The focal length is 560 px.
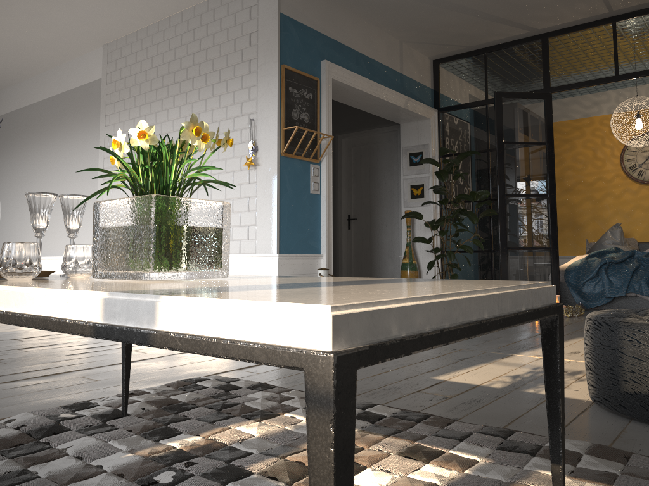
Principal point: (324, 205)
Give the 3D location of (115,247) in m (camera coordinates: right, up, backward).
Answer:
(-0.44, -0.09, -1.18)

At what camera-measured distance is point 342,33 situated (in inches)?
213

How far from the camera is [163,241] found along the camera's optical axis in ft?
3.69

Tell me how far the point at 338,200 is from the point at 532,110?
2.91m

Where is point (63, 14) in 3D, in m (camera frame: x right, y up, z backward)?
(-2.61, 1.90, -5.60)

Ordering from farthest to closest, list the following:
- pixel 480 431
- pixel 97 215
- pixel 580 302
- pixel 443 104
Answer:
pixel 443 104, pixel 580 302, pixel 480 431, pixel 97 215

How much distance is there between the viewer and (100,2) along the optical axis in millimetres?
5336

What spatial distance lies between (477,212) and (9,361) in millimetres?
4586

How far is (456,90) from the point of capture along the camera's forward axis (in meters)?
6.70

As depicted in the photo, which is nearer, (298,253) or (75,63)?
(298,253)

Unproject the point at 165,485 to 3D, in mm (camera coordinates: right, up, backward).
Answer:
(-378, -670, -1335)

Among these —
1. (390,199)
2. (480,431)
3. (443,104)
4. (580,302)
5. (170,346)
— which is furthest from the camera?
(390,199)

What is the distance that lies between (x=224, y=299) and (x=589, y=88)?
335 inches

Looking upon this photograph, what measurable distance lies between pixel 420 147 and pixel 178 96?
2.92m

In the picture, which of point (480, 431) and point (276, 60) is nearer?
point (480, 431)

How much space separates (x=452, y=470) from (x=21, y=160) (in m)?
7.62

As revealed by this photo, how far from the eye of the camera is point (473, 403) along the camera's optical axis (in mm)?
2150

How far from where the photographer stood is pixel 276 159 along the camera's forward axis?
457cm

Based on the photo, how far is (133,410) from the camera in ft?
6.46

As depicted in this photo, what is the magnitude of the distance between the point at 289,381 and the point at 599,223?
22.7 feet

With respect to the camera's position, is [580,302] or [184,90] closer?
[184,90]

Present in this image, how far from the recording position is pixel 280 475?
1.39 m

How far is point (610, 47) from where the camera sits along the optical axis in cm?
568
